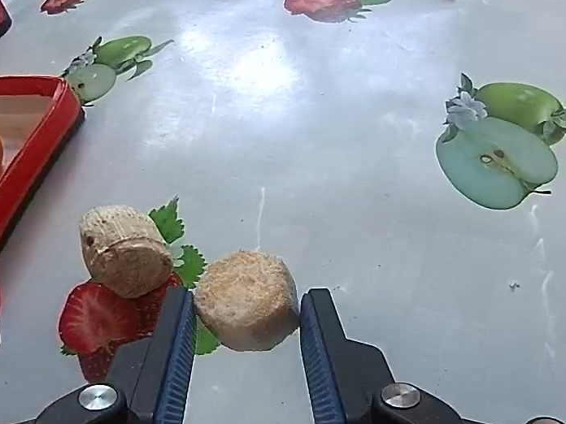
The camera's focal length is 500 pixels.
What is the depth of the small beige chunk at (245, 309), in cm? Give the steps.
Physical span ≈ 2.5 cm
Edge pixels: (241, 251), (249, 349)
Apparent span = sqrt((249 - 241)^2 + (349 - 251)^2) = 98 px
Distance from the camera = focal length * physical span / apparent span = 500 * 2.5 / 98 = 12.8 cm
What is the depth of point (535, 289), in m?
0.17
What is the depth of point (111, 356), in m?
0.19
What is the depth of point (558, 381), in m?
0.14
